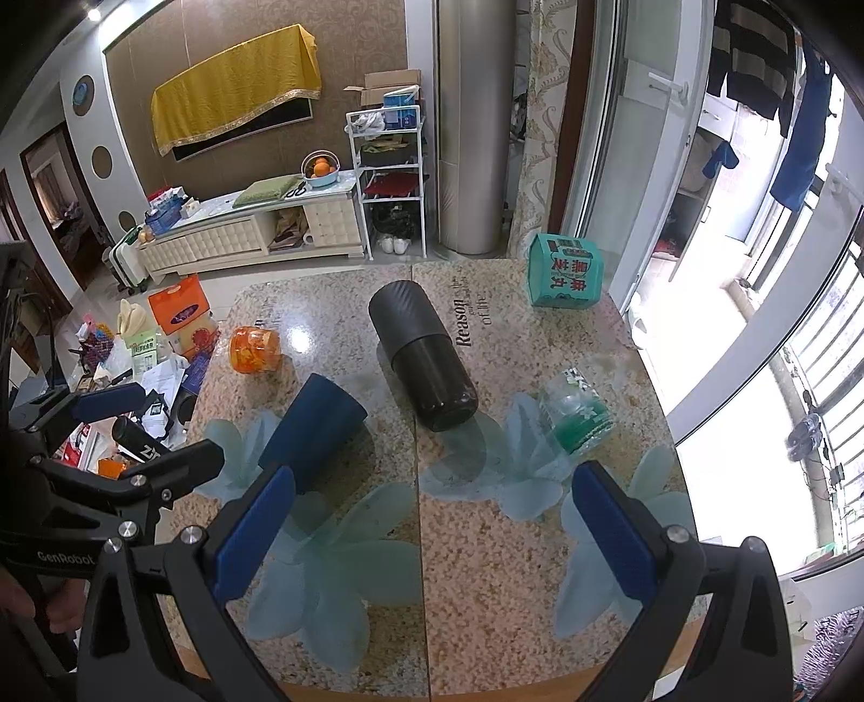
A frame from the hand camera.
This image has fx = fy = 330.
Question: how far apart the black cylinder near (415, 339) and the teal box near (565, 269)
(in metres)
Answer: 0.22 m

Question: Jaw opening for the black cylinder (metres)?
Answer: 0.07 m

